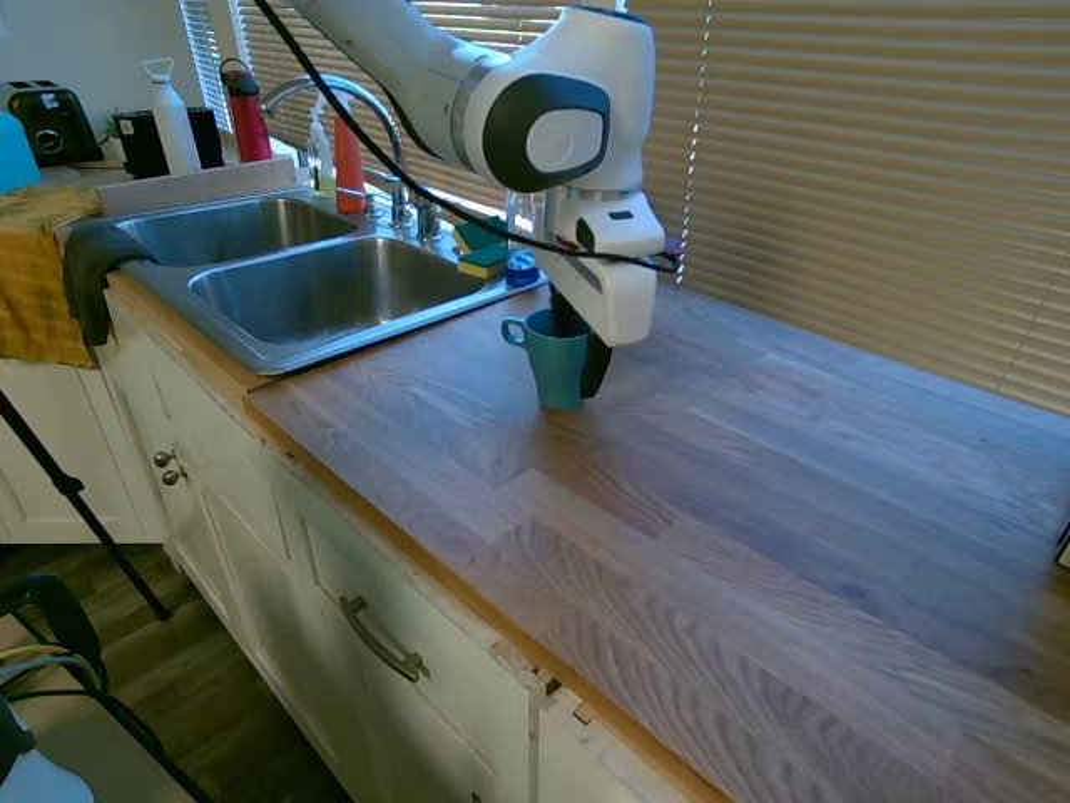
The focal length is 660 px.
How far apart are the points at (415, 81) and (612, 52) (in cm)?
15.6
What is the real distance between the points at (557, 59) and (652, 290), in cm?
19.2
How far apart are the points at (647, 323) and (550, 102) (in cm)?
19.9
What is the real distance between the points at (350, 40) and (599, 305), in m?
0.28
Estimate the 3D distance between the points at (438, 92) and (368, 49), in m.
0.06
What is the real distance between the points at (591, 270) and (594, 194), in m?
0.07
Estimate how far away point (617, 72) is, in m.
0.50
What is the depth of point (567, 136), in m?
0.48
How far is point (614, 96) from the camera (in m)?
0.50
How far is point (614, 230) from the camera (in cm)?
53.8
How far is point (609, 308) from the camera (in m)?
0.55
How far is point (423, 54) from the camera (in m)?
0.52
